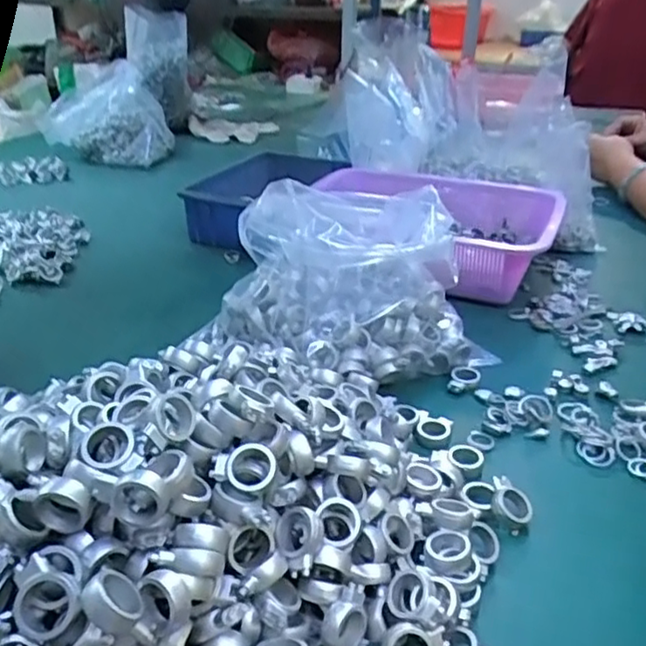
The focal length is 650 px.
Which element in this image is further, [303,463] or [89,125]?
[89,125]

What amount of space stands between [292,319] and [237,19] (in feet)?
8.009

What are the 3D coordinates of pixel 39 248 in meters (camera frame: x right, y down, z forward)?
(-0.350, -0.092, 0.802)

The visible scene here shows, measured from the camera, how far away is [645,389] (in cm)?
54.8

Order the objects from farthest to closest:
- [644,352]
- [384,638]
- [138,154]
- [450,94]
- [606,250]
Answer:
[138,154] > [450,94] > [606,250] > [644,352] > [384,638]

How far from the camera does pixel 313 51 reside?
272.5 cm

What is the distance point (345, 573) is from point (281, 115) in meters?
1.321

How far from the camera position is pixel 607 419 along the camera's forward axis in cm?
51.9

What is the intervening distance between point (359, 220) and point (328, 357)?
0.557 feet

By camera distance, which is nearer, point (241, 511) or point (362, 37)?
point (241, 511)

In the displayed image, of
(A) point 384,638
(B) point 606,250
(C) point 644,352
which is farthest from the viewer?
(B) point 606,250

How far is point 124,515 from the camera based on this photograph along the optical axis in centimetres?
30.2

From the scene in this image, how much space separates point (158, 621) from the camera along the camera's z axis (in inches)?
11.11

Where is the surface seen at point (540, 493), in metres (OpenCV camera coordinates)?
(0.153, 0.120, 0.457)

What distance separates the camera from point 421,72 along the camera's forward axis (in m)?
0.929

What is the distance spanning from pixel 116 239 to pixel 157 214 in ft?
0.279

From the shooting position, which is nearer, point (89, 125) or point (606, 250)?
point (606, 250)

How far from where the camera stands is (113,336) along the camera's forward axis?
0.658 metres

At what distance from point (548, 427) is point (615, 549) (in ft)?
0.375

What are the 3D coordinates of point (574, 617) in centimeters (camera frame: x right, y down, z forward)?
(14.4, 16.8, 37.1)

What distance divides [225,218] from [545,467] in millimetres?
513

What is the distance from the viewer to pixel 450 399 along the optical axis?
0.553 meters

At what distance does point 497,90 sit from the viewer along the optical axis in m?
1.235
